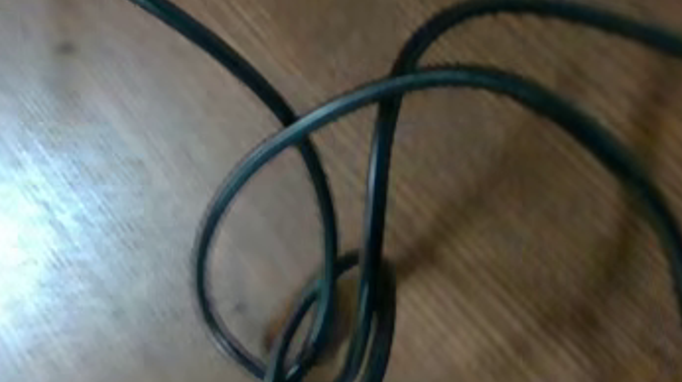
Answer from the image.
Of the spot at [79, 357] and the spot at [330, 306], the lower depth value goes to the spot at [330, 306].
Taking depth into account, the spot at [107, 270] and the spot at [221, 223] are 0.037 m apart.
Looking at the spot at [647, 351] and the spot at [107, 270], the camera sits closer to the spot at [647, 351].
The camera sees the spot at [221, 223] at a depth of 0.158 m.
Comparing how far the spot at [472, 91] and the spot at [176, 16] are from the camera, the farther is the spot at [176, 16].
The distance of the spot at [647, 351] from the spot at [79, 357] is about 0.134 m.
